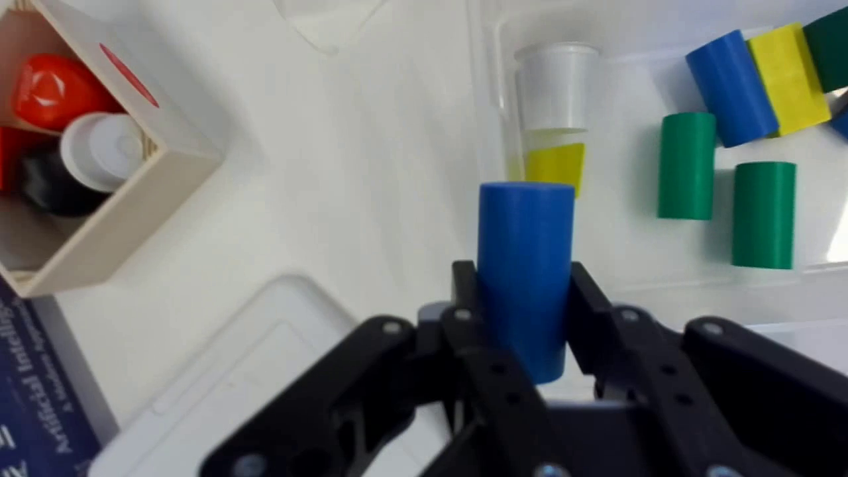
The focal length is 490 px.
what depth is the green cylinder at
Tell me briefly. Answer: That's 0.274 m.
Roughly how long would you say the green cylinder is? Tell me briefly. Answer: Maybe 0.059 m.
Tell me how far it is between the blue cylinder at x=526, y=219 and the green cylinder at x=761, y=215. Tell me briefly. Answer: Looks like 0.204 m.
